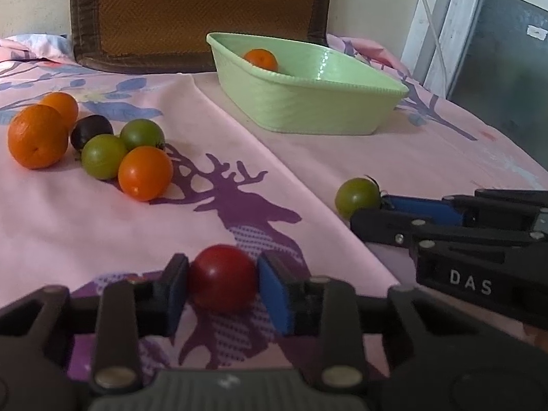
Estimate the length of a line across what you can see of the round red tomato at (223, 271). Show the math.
True size ~ 2.8 cm
Endpoints: (223, 244), (223, 314)
Apparent size = 314 - 244 = 70 px
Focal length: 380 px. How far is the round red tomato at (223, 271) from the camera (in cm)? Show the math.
Distance = focal length * true size / apparent size = 380 * 2.8 / 70 = 15.2 cm
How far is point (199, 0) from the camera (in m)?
0.481
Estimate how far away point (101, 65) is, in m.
0.417
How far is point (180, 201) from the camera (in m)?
0.219
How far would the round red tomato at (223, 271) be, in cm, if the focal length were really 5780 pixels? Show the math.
Distance = focal length * true size / apparent size = 5780 * 2.8 / 70 = 231.2 cm
